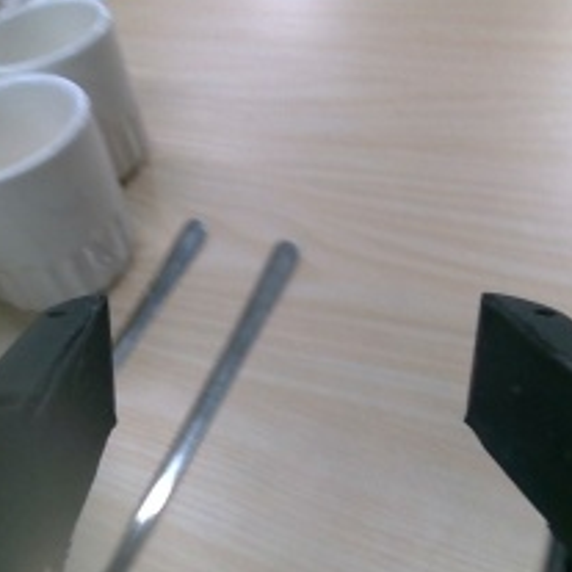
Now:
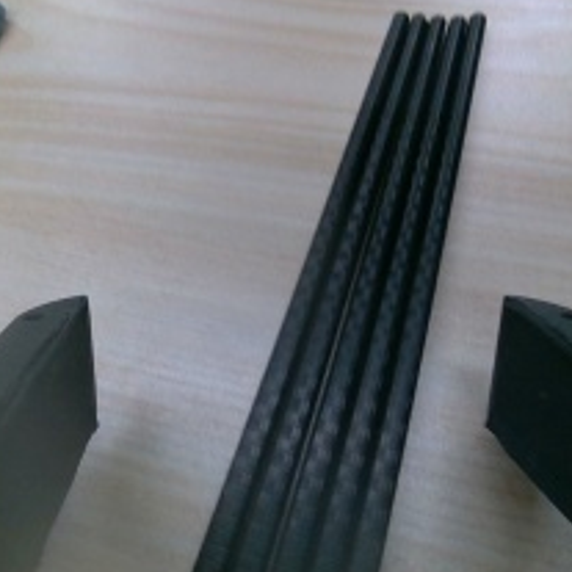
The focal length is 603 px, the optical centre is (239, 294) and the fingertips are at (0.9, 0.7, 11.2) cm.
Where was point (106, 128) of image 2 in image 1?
[386, 350]
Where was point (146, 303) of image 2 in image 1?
[439, 498]
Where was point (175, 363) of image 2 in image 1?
[468, 549]
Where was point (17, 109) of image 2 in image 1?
[315, 328]
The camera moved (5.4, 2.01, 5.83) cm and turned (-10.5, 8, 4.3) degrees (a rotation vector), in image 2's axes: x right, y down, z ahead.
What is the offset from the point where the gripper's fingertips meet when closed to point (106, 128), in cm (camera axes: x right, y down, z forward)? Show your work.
Match in image 1: (386, 350)
Lens distortion: small
With the camera's turn undone = (386, 350) rotated by (10.5, -8, -4.3) degrees = (299, 231)
Shift in x = 299 - 106 = 193 px
Pixels from centre = 299 - 239 = 60 px
Depth = (focal length * move right - pixels from centre * move ahead) / shift = (603 * 5.4 - 60 * 5.83) / 193 = (3256.2 - 349.8) / 193 = 2906.4 / 193 = 15.1 cm
Right of the camera = (x - centre x) * depth / focal length = (106 - 239) * 15.1 / 603 = -3.3 cm
Down from the camera = (y - centre y) * depth / focal length = (128 - 294) * 15.1 / 603 = -4.2 cm
Offset = (right, down, depth) - fingertips = (-3.3, -4.2, 15.1) - (0.9, 0.7, 11.2) = (-4.2, -4.9, 3.9) cm
If I closed now, would that point be between the fingertips? no
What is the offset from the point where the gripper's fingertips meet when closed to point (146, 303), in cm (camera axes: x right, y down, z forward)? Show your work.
Match in image 1: (439, 498)
Lens distortion: small
With the camera's turn undone = (439, 498) rotated by (10.5, -8, -4.3) degrees = (352, 365)
Shift in x = 352 - 146 = 206 px
Pixels from centre = 352 - 239 = 113 px
Depth = (focal length * move right - pixels from centre * move ahead) / shift = (603 * 5.4 - 113 * 5.83) / 206 = (3256.2 - 658.79) / 206 = 2597.41 / 206 = 12.6 cm
Right of the camera = (x - centre x) * depth / focal length = (146 - 239) * 12.6 / 603 = -1.9 cm
Down from the camera = (y - centre y) * depth / focal length = (303 - 294) * 12.6 / 603 = 0.2 cm
Offset = (right, down, depth) - fingertips = (-1.9, 0.2, 12.6) - (0.9, 0.7, 11.2) = (-2.8, -0.5, 1.4) cm
If I closed now, would that point be between the fingertips? maybe
